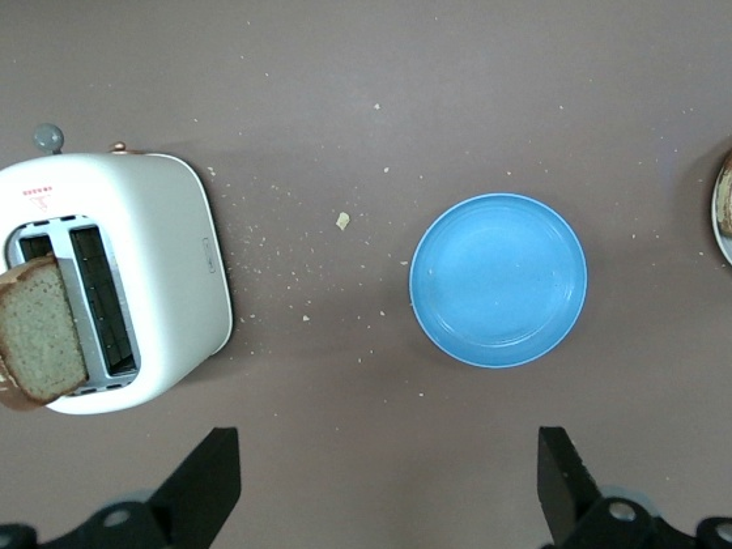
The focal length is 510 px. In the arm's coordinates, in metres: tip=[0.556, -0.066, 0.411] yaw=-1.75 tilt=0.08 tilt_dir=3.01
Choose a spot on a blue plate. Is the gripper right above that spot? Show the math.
Blue plate: pixel (498, 273)
Going straight down, the gripper lands at: (412, 240)
Gap right in the image ≈ 0.098 m
Gap up in the image ≈ -0.040 m
Image right, in the arm's axes = (cos(yaw), sin(yaw)) = (cos(-1.75), sin(-1.75)) = (-0.178, -0.984)
Image up, in the arm's axes = (-sin(yaw), cos(yaw)) = (0.984, -0.178)
Move = gap right × image right + gap up × image up = 0.098 × (-0.178, -0.984) + (-0.040) × (0.984, -0.178) = (-0.057, -0.089) m
New position = tip + move = (0.556, -0.066) + (-0.057, -0.089) = (0.499, -0.155) m
Length of the move = √((-0.057)² + (-0.089)²) = 0.106 m
Lined up (within 0.02 m)? 0.106 ≥ 0.02, so no
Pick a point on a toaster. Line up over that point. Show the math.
Toaster: pixel (123, 217)
Going straight down, the gripper lands at: (412, 240)
Gap right in the image ≈ -0.232 m
Gap up in the image ≈ 0.047 m
Image right, in the arm's axes = (cos(yaw), sin(yaw)) = (cos(-1.75), sin(-1.75)) = (-0.178, -0.984)
Image up, in the arm's axes = (-sin(yaw), cos(yaw)) = (0.984, -0.178)
Move = gap right × image right + gap up × image up = -0.232 × (-0.178, -0.984) + 0.047 × (0.984, -0.178) = (0.088, 0.220) m
New position = tip + move = (0.556, -0.066) + (0.088, 0.220) = (0.644, 0.154) m
Length of the move = √(0.088² + 0.220²) = 0.237 m
Already lined up (within 0.02 m)? 0.237 ≥ 0.02, so no
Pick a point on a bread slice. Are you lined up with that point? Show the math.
Bread slice: pixel (42, 358)
Going straight down, the gripper lands at: (412, 240)
Gap right in the image ≈ -0.280 m
Gap up in the image ≈ -0.055 m
Image right, in the arm's axes = (cos(yaw), sin(yaw)) = (cos(-1.75), sin(-1.75)) = (-0.178, -0.984)
Image up, in the arm's axes = (-sin(yaw), cos(yaw)) = (0.984, -0.178)
Move = gap right × image right + gap up × image up = -0.280 × (-0.178, -0.984) + (-0.055) × (0.984, -0.178) = (-0.004, 0.285) m
New position = tip + move = (0.556, -0.066) + (-0.004, 0.285) = (0.552, 0.219) m
Length of the move = √((-0.004)² + 0.285²) = 0.285 m
Lined up (within 0.02 m)? 0.285 ≥ 0.02, so no
